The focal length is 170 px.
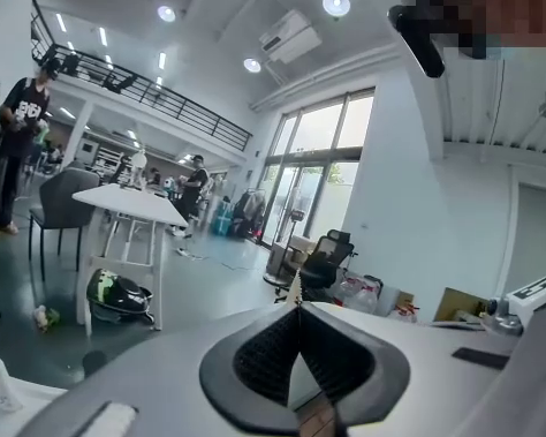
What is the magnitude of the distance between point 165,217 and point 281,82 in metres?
5.641

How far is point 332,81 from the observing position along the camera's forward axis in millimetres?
3573

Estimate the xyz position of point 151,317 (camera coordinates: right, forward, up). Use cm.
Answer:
(-80.7, 95.3, -64.0)

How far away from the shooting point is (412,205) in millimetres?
1928

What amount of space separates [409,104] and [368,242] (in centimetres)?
248.9

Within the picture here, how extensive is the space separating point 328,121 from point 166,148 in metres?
5.824

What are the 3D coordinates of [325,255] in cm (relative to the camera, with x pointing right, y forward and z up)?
(66.7, 214.6, -47.8)

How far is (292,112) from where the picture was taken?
5071mm

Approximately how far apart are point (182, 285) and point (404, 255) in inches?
103.66

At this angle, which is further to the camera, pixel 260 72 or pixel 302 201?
pixel 260 72

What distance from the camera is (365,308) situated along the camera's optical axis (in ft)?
4.858

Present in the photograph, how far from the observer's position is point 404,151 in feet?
6.931

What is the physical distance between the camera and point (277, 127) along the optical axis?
535.5 cm

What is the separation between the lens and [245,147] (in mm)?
6158

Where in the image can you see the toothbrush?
[294, 286]

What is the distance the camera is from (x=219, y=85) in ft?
16.472

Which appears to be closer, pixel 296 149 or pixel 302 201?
pixel 302 201

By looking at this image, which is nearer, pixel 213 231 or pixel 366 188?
pixel 366 188
